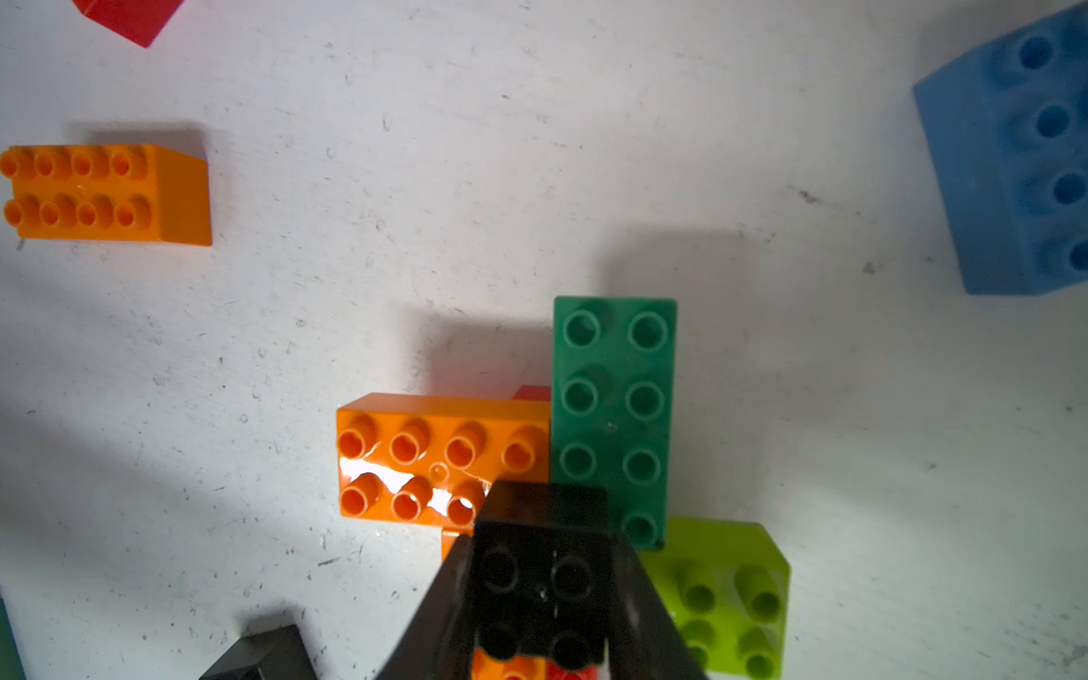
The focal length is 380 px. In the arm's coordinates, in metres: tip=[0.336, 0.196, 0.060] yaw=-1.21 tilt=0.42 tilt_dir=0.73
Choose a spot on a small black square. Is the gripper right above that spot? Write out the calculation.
Small black square: pixel (542, 593)
Spot straight below the gripper: (543, 553)
Gap right in the image ≈ 0.002 m
Gap up in the image ≈ -0.002 m
Image right, in the arm's axes = (cos(yaw), sin(yaw)) = (cos(-1.21), sin(-1.21)) = (0.353, -0.936)
Image up, in the arm's axes = (-sin(yaw), cos(yaw)) = (0.936, 0.353)
Move = gap right · image right + gap up · image up = 0.002 · (0.353, -0.936) + (-0.002) · (0.936, 0.353) = (-0.001, -0.003) m
New position = tip + move = (0.336, 0.196) + (-0.001, -0.003) = (0.335, 0.193) m
Distance to move = √((-0.001)² + (-0.003)²) = 0.003 m
Lined up (within 0.02 m)? 0.003 < 0.02, so yes
